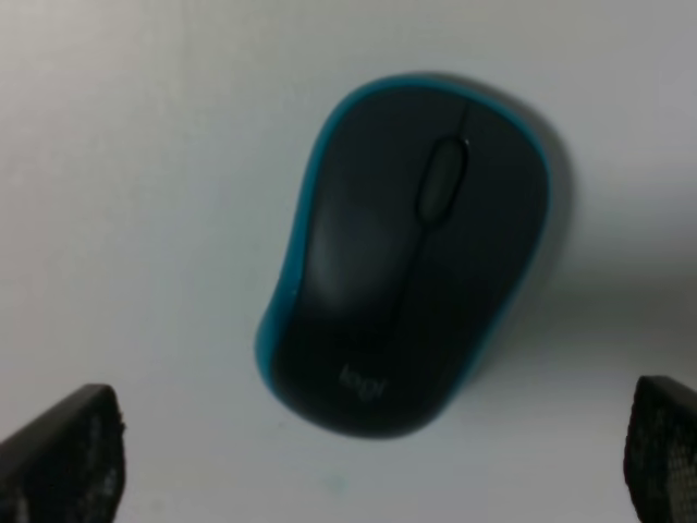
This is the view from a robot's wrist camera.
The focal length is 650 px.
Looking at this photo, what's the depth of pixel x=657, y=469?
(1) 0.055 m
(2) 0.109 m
2
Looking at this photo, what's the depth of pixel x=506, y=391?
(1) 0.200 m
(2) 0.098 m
1
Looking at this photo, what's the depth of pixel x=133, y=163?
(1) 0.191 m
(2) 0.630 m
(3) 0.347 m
1
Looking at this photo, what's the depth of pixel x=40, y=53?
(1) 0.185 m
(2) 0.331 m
1
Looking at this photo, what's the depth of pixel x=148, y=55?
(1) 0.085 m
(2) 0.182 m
2
